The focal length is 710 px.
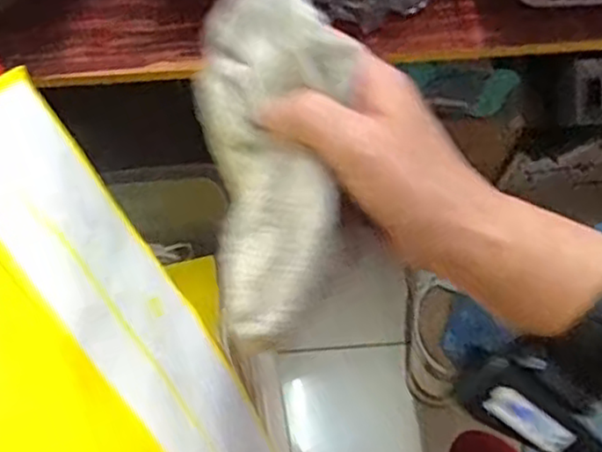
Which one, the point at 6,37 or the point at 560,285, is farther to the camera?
the point at 6,37

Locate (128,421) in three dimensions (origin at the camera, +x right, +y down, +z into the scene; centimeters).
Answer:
(-8.8, 10.0, 35.9)

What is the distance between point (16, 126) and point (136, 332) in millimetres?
131

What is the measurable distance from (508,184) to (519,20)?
401 mm

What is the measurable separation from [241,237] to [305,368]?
0.570 metres

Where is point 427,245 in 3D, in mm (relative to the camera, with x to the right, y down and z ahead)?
(54, 8, 307)

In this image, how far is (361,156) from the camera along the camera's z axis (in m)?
0.303

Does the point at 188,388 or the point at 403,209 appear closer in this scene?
the point at 403,209

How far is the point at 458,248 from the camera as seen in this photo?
30.4cm

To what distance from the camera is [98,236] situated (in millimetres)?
398

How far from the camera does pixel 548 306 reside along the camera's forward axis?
0.306 m

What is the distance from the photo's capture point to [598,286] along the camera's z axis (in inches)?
11.75

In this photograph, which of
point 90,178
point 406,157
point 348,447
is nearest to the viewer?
point 406,157

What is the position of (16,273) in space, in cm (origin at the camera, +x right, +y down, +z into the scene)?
(-13.4, 2.2, 32.9)

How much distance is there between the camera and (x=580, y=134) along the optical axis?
897 mm

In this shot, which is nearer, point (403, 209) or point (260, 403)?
point (403, 209)

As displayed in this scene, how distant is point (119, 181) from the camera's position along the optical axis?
62.4 centimetres

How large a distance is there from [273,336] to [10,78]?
0.680 ft

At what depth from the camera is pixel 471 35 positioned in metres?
0.519

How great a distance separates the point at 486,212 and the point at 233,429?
235 millimetres

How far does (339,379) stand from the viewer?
87.4 cm

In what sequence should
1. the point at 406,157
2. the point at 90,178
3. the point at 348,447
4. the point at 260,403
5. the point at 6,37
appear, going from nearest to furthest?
the point at 406,157, the point at 90,178, the point at 6,37, the point at 260,403, the point at 348,447

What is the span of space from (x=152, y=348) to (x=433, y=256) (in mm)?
181
